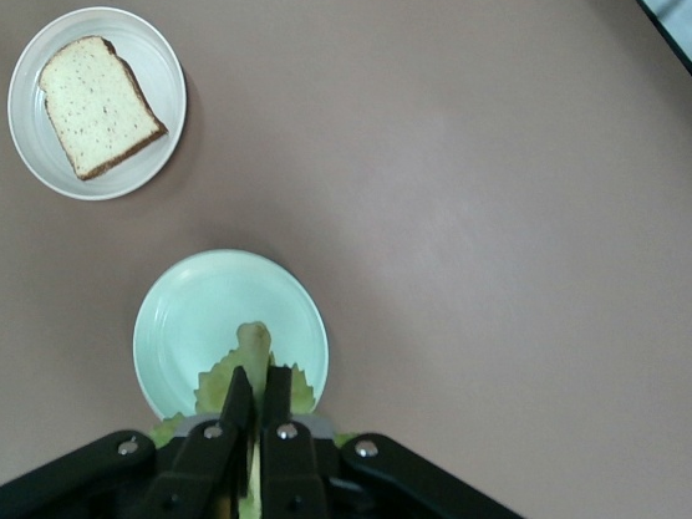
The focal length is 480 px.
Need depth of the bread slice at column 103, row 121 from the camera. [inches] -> The bread slice at column 103, row 121 sits about 19.8 inches away.
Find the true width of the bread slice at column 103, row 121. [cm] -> Somewhere near 10.4 centimetres.
